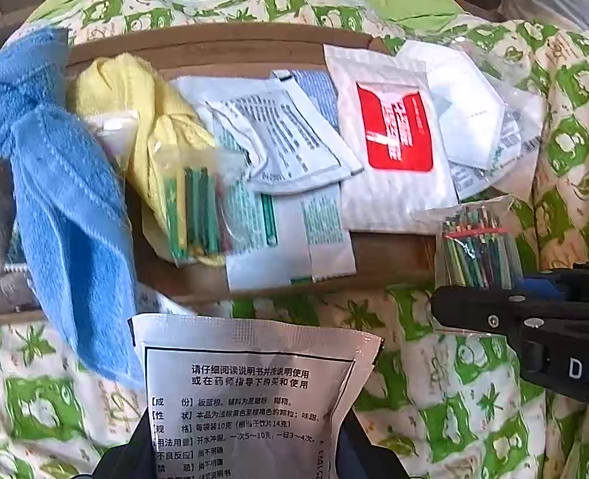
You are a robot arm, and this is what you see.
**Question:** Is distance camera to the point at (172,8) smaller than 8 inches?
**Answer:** no

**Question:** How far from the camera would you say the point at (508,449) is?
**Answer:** 7.4 inches

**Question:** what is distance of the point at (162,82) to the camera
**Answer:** 7.7 inches

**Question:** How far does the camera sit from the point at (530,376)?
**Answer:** 3.5 inches

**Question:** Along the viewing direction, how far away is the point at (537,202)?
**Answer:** 9.6 inches

